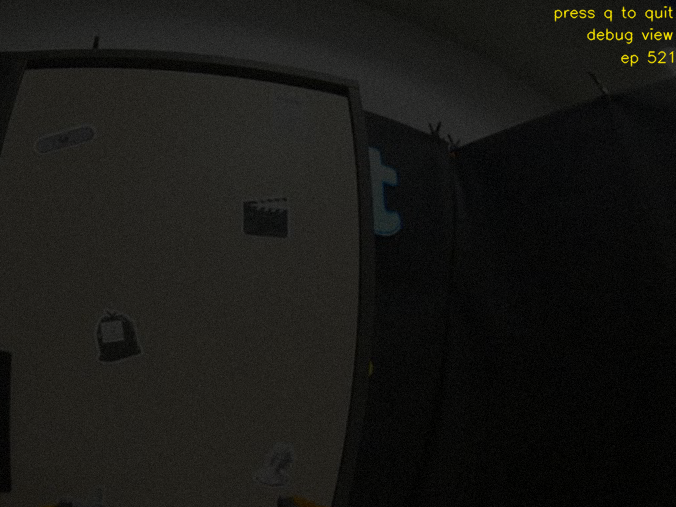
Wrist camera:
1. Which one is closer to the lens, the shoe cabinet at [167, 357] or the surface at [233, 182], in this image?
shoe cabinet at [167, 357]
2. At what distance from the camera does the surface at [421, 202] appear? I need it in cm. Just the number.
112.7
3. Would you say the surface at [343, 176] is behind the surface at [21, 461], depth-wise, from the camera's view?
Yes.
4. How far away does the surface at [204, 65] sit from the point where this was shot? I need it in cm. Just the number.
42.9
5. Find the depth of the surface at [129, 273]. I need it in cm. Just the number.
33.7
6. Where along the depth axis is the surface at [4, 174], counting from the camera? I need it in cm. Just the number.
31.2
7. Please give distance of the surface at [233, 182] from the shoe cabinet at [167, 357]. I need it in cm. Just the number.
19.3
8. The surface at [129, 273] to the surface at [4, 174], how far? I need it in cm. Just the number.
16.8
